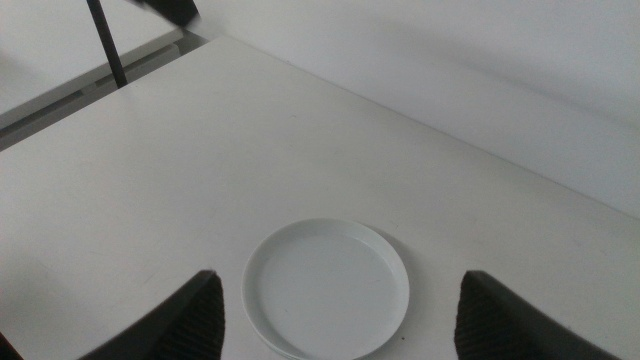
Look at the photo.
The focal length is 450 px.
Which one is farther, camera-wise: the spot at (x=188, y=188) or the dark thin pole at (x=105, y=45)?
The dark thin pole at (x=105, y=45).
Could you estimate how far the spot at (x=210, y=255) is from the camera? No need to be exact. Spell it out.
Twenty-one inches.
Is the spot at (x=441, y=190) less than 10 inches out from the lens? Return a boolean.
False
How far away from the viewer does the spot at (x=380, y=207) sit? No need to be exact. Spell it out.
Twenty-three inches.
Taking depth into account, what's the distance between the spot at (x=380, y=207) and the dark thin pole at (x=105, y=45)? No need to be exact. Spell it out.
Twenty-one inches.
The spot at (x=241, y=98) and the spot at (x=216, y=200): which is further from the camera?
The spot at (x=241, y=98).
